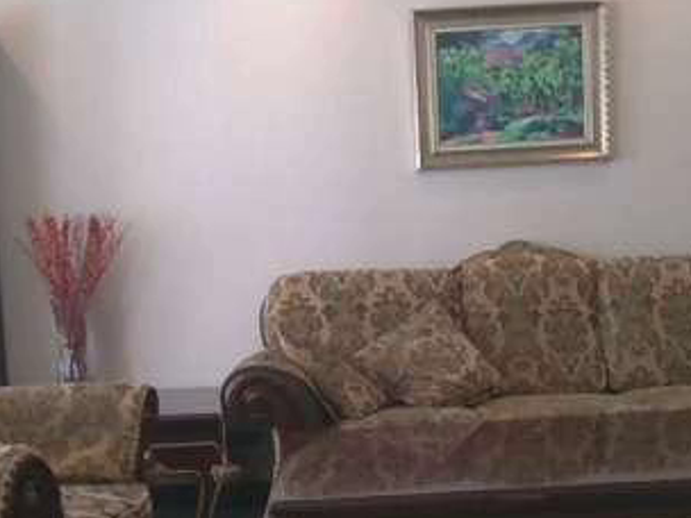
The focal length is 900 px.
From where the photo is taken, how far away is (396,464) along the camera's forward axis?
193.6 centimetres

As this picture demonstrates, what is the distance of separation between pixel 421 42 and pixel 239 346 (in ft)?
4.762

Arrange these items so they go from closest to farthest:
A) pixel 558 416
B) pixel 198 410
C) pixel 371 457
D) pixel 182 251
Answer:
pixel 371 457 → pixel 558 416 → pixel 198 410 → pixel 182 251

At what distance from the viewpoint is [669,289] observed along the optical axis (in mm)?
3464

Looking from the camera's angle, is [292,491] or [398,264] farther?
[398,264]

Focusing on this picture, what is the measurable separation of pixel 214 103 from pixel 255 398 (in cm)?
145.6

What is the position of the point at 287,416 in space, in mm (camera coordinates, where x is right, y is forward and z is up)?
(-186, 2831, -508)

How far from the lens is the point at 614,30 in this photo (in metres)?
3.818

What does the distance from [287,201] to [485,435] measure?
70.20 inches

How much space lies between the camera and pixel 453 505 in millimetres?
1657

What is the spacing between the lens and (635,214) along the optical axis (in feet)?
12.475

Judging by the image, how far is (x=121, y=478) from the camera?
2174 millimetres

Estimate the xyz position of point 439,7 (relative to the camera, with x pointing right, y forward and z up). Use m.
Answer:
(0.379, 3.796, 1.008)

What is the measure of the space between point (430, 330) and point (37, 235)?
5.154 ft

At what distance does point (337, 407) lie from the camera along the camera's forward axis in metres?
2.924

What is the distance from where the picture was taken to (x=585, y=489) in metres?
1.660

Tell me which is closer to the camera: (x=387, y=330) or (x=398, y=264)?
(x=387, y=330)

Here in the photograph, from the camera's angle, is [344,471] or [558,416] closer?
[344,471]

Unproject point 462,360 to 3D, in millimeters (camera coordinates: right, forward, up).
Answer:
(423, 3261, -373)

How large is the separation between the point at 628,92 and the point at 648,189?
1.336ft

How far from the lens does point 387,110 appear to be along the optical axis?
3.789m

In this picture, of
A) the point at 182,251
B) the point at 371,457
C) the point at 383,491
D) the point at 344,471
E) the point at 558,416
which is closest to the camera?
the point at 383,491

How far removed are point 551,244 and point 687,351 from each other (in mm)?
709
